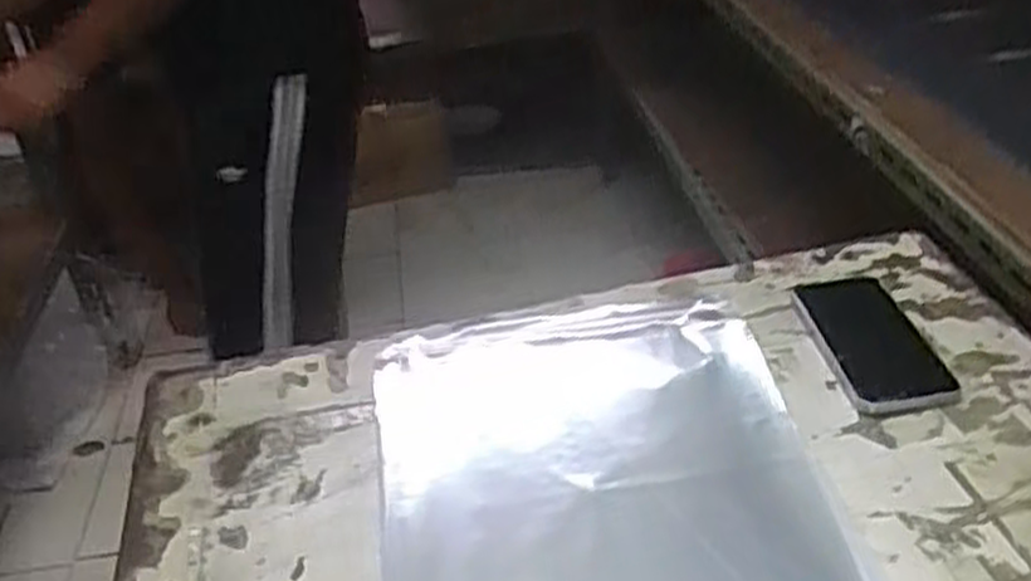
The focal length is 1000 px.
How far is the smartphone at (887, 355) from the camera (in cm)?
81.3
